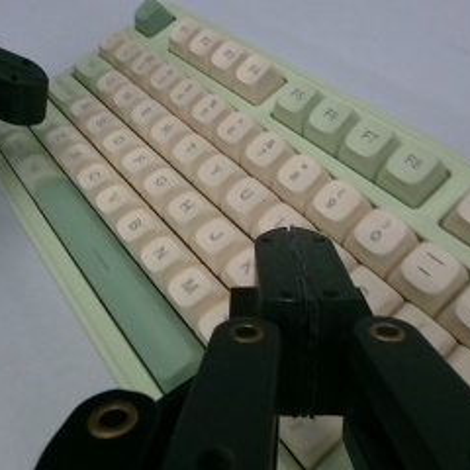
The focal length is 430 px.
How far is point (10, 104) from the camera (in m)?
0.170
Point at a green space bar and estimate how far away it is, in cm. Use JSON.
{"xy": [167, 347], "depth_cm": 13.7}
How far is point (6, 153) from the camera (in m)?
0.212
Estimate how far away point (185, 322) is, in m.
0.144
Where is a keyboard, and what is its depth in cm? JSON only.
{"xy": [196, 147], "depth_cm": 18.0}
